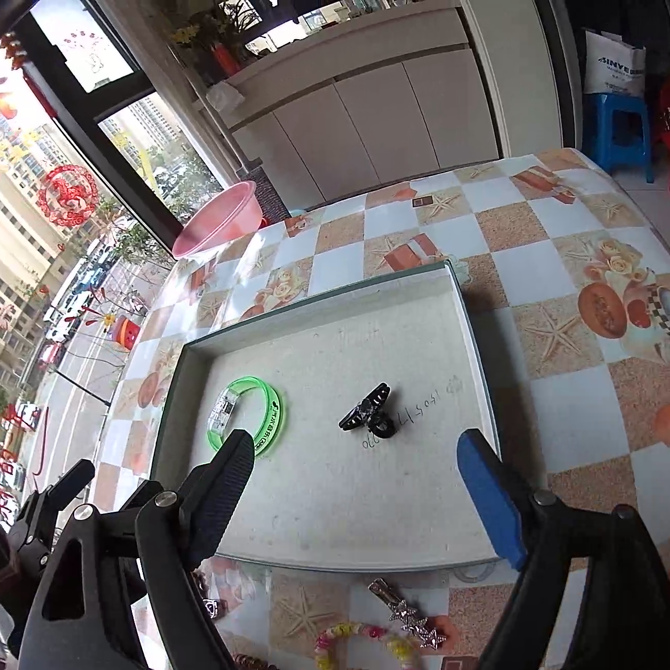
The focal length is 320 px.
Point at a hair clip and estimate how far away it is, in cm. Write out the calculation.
Location: (369, 413)
Edge pixels: (359, 402), (392, 435)
Size in the image = √((392 − 359)² + (435 − 402)²) = 47 px
Actual size ≈ 3.2 cm
Distance = focal length × actual size ÷ size in the image = 320 × 3.2 ÷ 47 = 21.8 cm
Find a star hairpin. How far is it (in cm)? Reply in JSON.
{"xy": [407, 614], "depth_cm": 13.9}
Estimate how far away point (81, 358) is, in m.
1.38
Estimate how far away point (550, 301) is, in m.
0.21
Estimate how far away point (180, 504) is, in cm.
6.9
